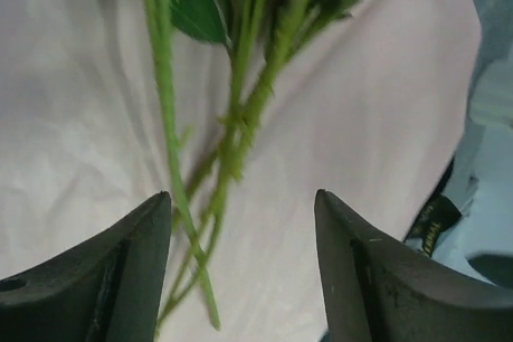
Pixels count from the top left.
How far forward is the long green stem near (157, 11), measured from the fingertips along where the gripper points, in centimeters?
About 4.7 cm
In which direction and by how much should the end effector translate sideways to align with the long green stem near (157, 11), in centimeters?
2.8 cm left
